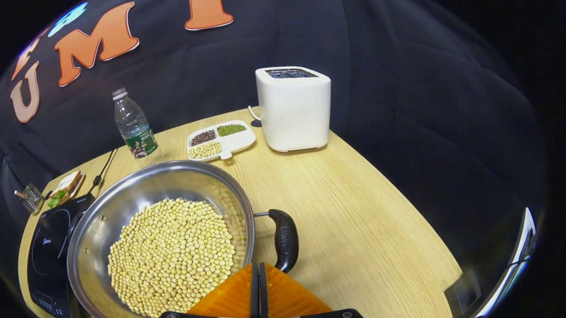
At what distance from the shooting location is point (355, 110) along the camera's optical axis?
763 mm

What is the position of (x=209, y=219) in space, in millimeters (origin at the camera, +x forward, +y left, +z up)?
(225, 94, -88)

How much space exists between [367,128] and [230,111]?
545mm

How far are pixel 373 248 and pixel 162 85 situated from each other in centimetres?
69.9

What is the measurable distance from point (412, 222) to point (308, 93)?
0.270 m

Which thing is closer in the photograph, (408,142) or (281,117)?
(281,117)

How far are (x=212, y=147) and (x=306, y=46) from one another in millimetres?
546

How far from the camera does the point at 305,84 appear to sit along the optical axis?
0.924 ft

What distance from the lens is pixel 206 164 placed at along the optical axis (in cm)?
23.8

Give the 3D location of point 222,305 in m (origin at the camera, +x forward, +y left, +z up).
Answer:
(0.069, 0.028, -0.086)

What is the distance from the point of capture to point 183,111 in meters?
0.568

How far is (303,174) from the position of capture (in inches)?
12.42

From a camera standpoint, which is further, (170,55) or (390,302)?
(170,55)

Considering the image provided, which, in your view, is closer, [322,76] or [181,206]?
[181,206]

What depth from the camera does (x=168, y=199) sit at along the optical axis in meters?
0.249

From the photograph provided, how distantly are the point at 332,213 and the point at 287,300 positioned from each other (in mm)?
181

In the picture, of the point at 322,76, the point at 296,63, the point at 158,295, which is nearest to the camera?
the point at 158,295

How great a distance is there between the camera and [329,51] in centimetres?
62.0

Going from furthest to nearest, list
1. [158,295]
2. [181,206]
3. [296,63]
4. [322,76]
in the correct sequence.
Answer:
1. [296,63]
2. [322,76]
3. [181,206]
4. [158,295]

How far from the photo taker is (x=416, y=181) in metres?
0.629

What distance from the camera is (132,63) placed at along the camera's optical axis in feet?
1.294

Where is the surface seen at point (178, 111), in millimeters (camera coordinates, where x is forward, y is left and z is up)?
(563, 338, 191)

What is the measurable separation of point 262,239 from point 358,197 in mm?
156
